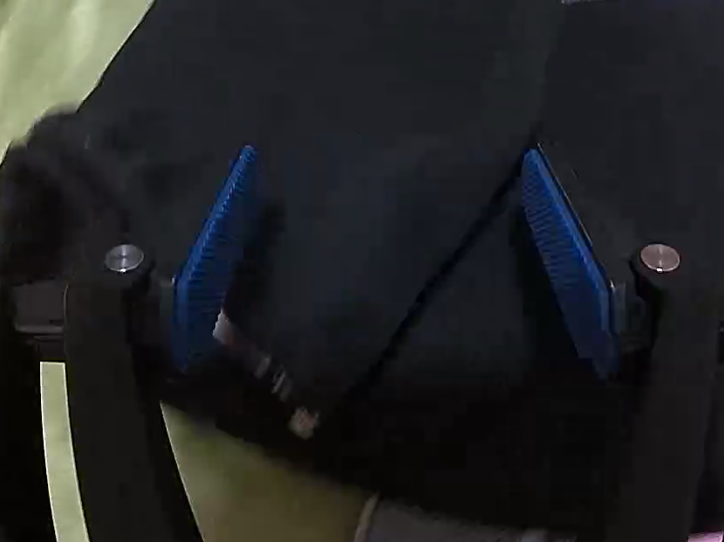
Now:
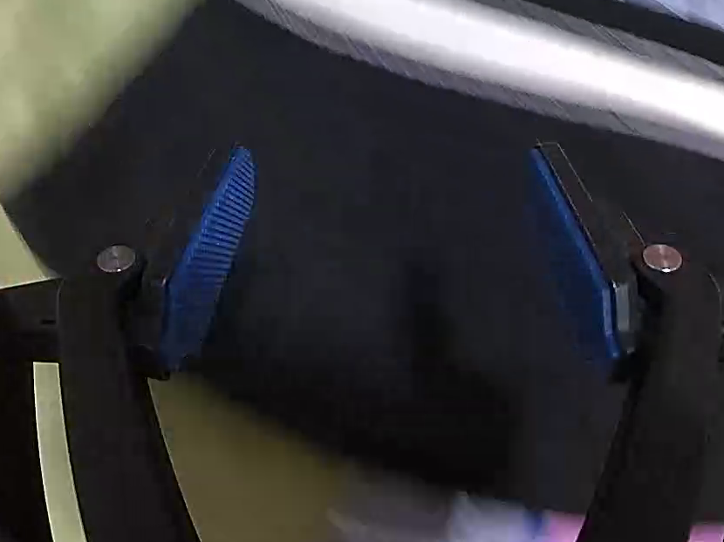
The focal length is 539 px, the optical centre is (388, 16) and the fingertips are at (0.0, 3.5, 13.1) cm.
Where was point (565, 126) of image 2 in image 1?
[562, 11]
